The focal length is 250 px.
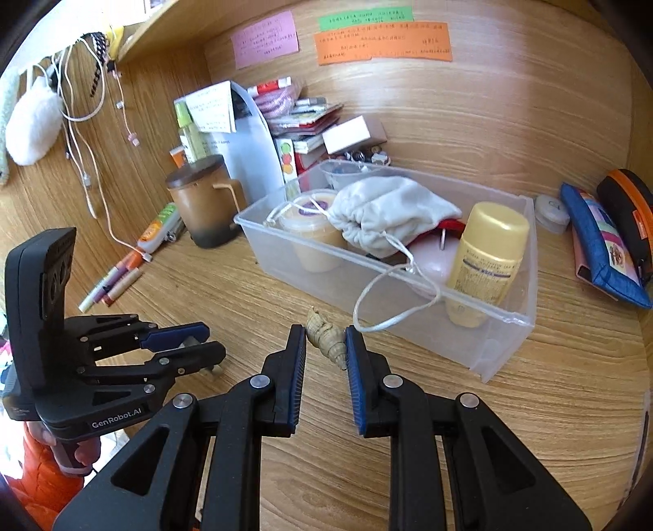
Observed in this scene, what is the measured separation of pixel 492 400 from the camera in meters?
0.14

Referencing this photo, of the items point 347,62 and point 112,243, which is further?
point 112,243

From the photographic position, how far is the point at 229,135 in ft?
1.11

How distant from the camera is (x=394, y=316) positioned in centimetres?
17.7

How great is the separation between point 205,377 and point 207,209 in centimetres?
21.0

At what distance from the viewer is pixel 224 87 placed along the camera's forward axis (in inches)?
9.02

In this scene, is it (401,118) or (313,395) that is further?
(401,118)

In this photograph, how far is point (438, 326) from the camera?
0.15 m

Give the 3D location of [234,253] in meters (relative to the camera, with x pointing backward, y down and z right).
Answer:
(-0.322, -0.024, -0.119)

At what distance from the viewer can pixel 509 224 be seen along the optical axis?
11.2 cm

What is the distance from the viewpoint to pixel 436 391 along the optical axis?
0.15m

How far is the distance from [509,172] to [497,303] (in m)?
0.27

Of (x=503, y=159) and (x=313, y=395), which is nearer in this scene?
(x=313, y=395)

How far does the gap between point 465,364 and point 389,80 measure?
377 millimetres

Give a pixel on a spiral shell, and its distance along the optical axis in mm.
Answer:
[326, 342], 115 mm

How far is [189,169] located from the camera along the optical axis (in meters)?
0.29

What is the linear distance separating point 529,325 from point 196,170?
14.07 inches

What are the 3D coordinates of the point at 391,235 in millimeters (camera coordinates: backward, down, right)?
(-169, -25, 47)

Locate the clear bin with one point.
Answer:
[481, 339]
